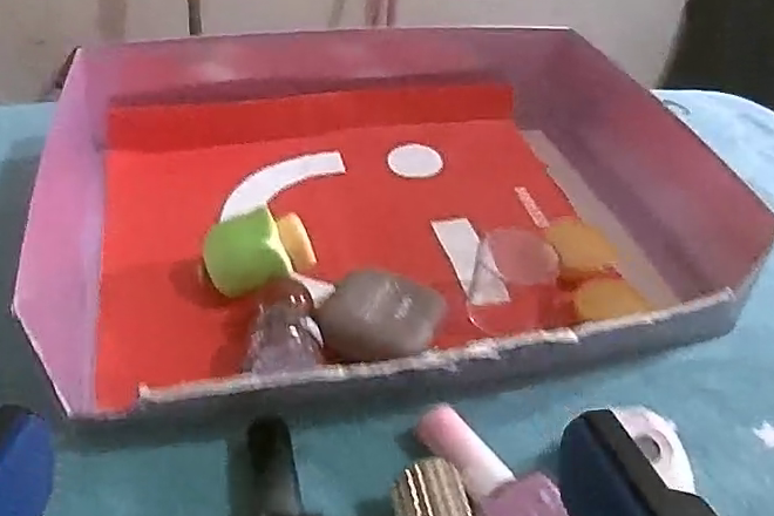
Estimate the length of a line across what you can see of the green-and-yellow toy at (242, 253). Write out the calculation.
True size ≈ 4.8 cm
Edges: (204, 269), (305, 229)
Size in pixels = √((305 − 204)² + (269 − 229)²) = 109 px
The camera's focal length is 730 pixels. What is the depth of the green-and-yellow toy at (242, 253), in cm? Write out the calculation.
Depth = focal length × true size / size in pixels = 730 × 4.8 / 109 = 32.1 cm
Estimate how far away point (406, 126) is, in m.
0.446
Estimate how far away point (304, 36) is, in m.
0.415
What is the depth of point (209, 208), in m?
0.384
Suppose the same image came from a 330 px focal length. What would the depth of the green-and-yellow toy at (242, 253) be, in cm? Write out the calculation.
Depth = focal length × true size / size in pixels = 330 × 4.8 / 109 = 14.5 cm
